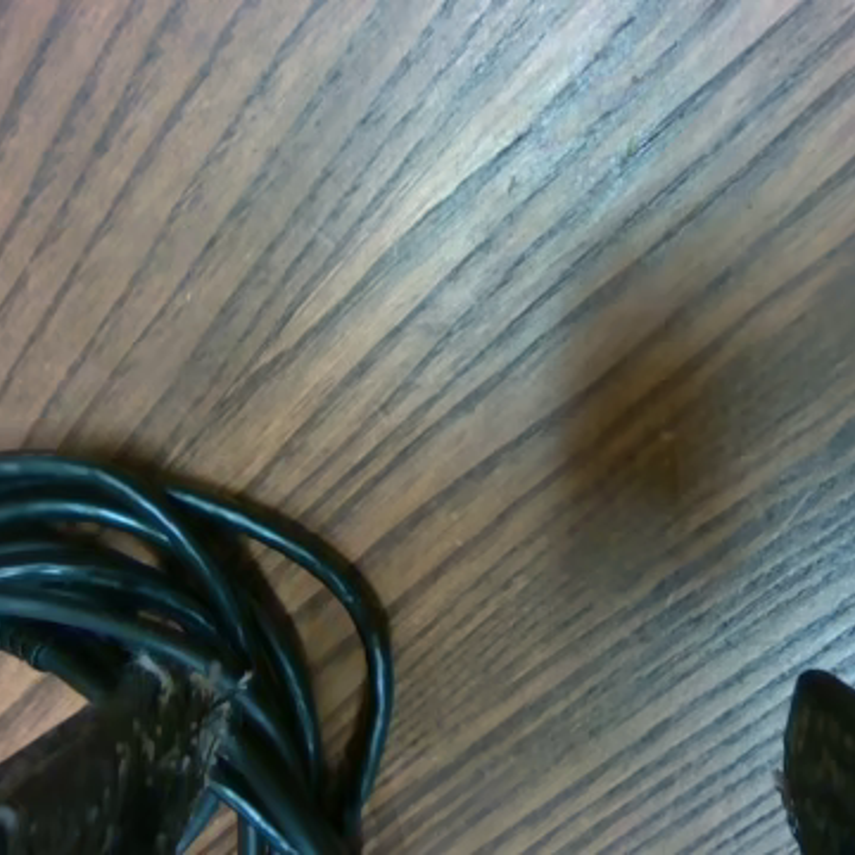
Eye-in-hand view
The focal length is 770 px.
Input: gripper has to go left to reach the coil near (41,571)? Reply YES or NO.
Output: YES
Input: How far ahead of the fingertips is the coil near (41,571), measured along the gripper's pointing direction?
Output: Roughly 32 mm
